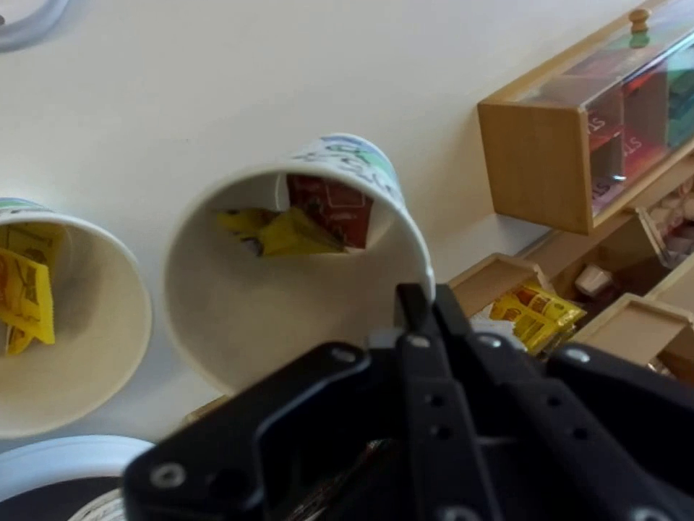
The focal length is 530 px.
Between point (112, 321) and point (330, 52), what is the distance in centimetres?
22.9

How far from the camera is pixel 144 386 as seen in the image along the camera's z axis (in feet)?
1.135

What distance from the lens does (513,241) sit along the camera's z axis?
548 millimetres

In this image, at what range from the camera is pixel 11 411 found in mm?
207

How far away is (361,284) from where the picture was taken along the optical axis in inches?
7.95

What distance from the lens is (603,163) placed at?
17.50 inches

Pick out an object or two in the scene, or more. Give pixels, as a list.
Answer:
- red packet [335,209]

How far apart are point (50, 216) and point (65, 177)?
10.4cm

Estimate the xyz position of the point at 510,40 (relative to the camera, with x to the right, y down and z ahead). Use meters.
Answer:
(0.139, -0.188, 0.462)

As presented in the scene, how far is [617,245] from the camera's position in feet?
1.996

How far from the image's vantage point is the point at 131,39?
0.285m

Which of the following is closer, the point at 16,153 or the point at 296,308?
the point at 296,308

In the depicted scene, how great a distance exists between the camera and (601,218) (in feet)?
1.472

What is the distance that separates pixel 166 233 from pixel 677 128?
0.465 meters

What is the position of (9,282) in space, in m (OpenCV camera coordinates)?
(-0.151, 0.010, 0.231)

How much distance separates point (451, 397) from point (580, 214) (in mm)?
383

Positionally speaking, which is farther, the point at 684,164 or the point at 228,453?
the point at 684,164

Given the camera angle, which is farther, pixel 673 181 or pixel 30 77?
pixel 673 181
